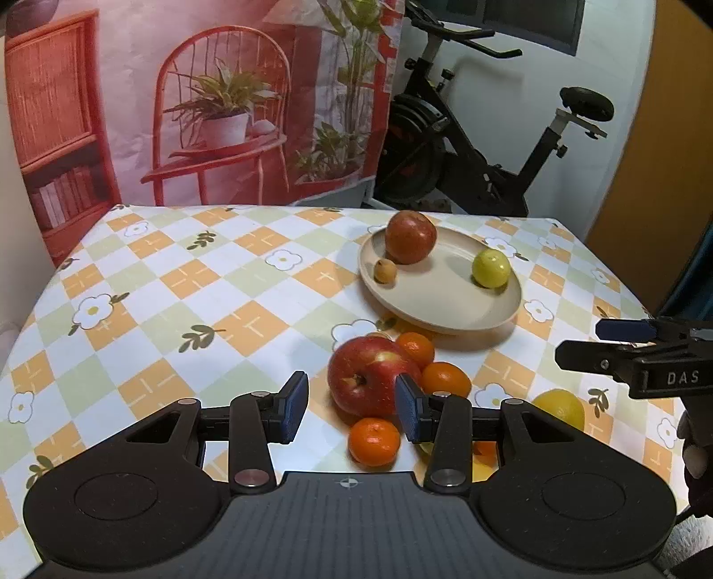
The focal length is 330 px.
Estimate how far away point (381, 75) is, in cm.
103.9
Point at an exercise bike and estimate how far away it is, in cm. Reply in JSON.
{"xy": [417, 163], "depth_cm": 132.4}
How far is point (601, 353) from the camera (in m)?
0.154
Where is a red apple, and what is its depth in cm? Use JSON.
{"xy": [365, 366], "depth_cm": 22.4}
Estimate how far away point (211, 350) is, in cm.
28.4
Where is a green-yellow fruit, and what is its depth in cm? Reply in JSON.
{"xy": [491, 266], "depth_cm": 36.7}
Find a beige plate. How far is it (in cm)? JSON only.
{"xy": [434, 292], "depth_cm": 37.2}
